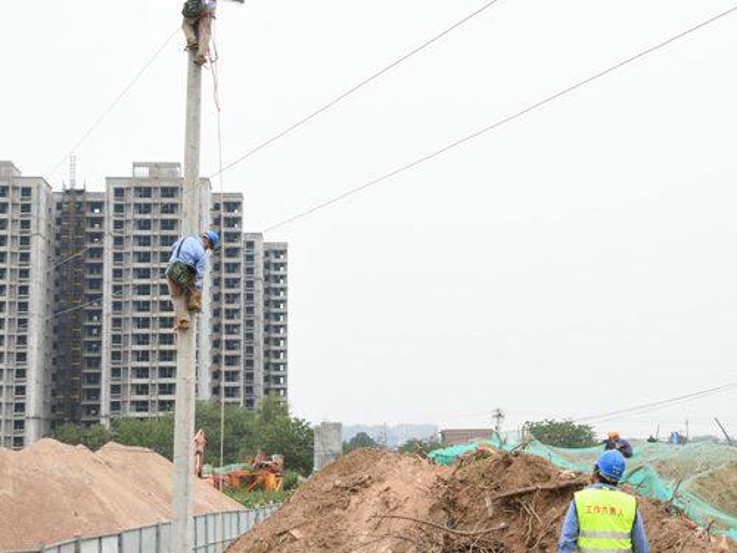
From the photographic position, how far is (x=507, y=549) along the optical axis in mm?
14395

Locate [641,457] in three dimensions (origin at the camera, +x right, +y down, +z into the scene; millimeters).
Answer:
(6707, 4452, 23685)

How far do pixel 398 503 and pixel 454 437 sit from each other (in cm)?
3699

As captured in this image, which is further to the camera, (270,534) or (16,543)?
(16,543)

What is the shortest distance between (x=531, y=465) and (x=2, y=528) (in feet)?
62.0

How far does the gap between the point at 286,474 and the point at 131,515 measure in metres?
23.0

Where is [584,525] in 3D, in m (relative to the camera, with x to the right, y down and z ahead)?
(1.75, 2.01, 7.84)

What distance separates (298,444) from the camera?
2742 inches

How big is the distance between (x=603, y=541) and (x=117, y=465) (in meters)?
33.4

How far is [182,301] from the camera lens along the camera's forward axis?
12.2 m

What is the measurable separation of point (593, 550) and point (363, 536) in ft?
36.4

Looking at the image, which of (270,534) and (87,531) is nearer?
(270,534)

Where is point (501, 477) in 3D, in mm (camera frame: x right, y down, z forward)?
(2185, 3278, 15924)

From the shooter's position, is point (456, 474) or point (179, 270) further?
point (456, 474)

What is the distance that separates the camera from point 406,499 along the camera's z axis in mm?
18949

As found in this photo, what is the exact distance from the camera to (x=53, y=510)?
97.1 feet

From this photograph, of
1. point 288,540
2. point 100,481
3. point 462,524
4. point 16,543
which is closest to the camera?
point 462,524

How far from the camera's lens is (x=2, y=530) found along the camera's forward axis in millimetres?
28602

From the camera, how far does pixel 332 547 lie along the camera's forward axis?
1833cm

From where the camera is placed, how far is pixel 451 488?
56.1 ft

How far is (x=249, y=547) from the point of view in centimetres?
1972

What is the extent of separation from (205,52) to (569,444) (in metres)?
48.0

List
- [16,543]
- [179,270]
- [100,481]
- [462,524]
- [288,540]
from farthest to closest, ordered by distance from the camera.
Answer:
[100,481]
[16,543]
[288,540]
[462,524]
[179,270]
